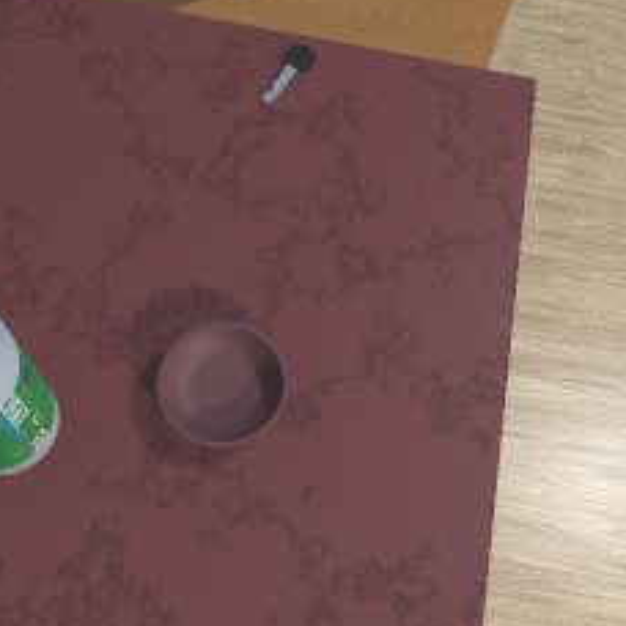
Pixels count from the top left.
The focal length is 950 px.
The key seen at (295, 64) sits 65.9 cm from the camera.
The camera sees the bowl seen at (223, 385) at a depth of 57.3 cm.
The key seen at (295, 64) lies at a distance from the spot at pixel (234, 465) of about 28.2 cm.
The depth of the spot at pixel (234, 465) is 56.0 cm.
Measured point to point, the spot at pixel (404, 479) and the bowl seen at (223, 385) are 12.1 cm apart.
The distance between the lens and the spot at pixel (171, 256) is 60.6 cm.
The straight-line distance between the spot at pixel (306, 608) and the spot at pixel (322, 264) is 20.9 cm.
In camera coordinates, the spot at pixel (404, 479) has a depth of 56.2 cm.
